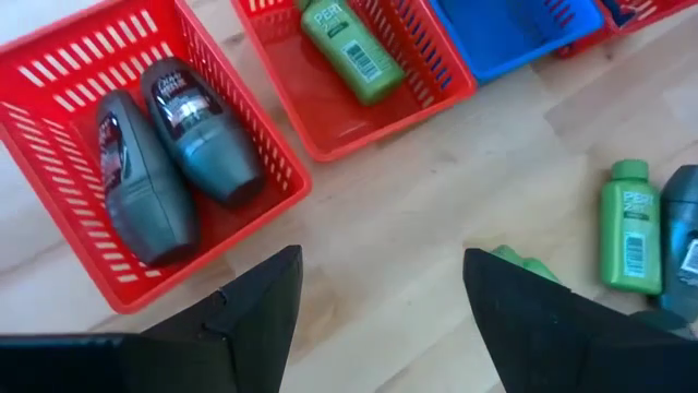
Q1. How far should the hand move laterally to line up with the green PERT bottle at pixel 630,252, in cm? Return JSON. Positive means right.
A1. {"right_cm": 18.5}

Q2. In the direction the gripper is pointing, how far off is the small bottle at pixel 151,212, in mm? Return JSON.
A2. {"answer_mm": 75}

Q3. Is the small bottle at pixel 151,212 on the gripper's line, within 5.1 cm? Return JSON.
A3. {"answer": false}

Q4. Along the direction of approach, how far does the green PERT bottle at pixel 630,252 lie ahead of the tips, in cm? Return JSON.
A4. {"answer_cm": 12.1}

